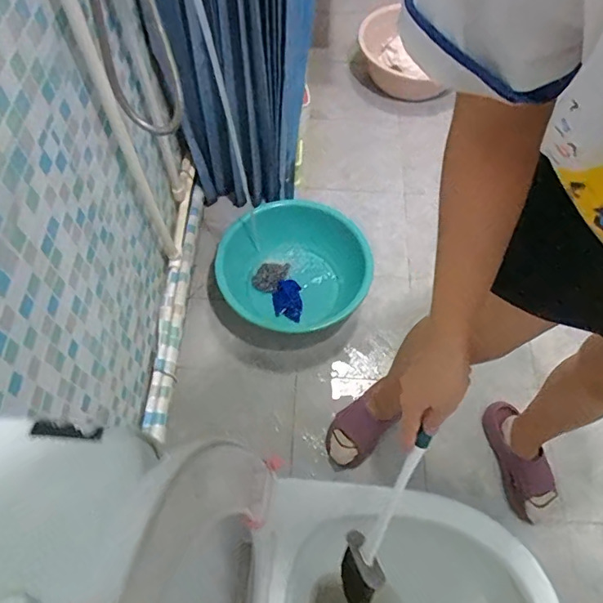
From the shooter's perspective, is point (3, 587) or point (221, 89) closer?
point (3, 587)

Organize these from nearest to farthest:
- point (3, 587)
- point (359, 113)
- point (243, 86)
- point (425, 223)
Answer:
1. point (3, 587)
2. point (243, 86)
3. point (425, 223)
4. point (359, 113)

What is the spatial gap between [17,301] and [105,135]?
36.8 centimetres

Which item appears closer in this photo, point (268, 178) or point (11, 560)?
point (11, 560)

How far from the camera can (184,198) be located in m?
1.264

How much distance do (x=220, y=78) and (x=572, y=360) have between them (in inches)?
36.14

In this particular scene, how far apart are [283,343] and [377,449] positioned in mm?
361

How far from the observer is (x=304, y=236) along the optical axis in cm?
132.8

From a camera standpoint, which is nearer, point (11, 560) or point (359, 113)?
point (11, 560)

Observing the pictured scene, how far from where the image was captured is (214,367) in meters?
1.232

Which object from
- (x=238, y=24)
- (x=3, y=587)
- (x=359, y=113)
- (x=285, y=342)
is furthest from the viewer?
(x=359, y=113)

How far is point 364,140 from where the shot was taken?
1585 mm

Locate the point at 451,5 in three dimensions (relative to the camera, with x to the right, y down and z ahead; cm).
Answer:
(8.8, -17.4, 28.4)

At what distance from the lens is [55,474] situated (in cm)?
41.3

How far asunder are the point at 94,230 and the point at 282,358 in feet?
1.963

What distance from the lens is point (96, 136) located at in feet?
2.602

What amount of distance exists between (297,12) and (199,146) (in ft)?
1.492

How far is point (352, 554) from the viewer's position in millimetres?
625

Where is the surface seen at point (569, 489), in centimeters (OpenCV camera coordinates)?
(61.1, 42.7, 109.9)

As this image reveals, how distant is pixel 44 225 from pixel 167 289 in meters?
0.513

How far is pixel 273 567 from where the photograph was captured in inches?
25.73

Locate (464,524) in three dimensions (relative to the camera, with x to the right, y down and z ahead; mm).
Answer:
(245, 334, 725)

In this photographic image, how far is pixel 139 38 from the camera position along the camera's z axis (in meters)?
0.964
